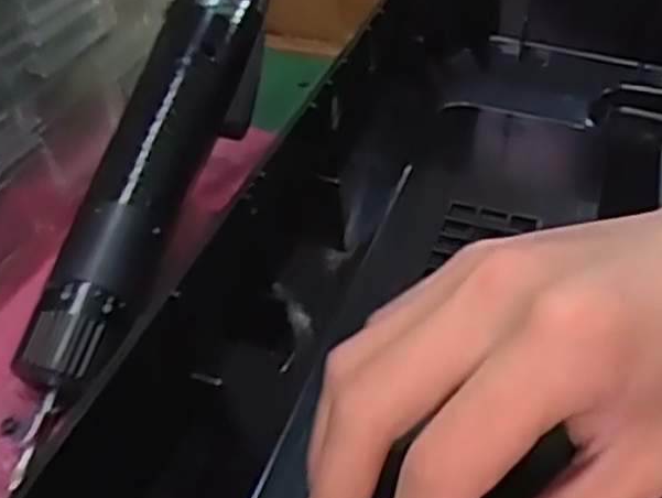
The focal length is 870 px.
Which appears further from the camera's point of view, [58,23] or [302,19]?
[302,19]

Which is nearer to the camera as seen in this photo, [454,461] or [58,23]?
[454,461]

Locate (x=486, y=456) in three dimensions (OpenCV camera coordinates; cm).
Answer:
(3.4, 4.6, 19.1)

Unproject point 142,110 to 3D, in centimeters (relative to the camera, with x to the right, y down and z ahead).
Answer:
(-6.9, -5.1, 32.1)

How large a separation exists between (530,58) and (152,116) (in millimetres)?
227

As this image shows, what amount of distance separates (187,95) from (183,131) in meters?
0.01

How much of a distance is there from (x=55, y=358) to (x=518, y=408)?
6.18 inches

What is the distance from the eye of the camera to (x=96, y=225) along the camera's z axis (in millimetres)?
301

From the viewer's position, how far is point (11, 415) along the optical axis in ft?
0.94

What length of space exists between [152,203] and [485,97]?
0.672 feet

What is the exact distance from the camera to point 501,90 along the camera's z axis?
1.446 ft

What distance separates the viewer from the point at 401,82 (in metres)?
0.43

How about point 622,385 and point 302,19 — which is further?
point 302,19

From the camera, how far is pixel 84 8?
355mm

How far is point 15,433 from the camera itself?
28.3 centimetres

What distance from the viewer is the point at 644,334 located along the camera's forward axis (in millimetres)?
195

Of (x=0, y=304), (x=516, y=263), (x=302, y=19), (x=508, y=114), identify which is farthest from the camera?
(x=302, y=19)

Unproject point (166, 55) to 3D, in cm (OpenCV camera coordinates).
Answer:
(-6.3, -7.4, 33.4)

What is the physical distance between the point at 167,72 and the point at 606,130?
227mm

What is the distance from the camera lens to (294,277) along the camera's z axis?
1.020 feet

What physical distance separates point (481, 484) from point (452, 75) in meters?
0.29

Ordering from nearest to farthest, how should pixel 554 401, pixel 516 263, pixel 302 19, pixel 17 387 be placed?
pixel 554 401, pixel 516 263, pixel 17 387, pixel 302 19

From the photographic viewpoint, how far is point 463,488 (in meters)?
0.19
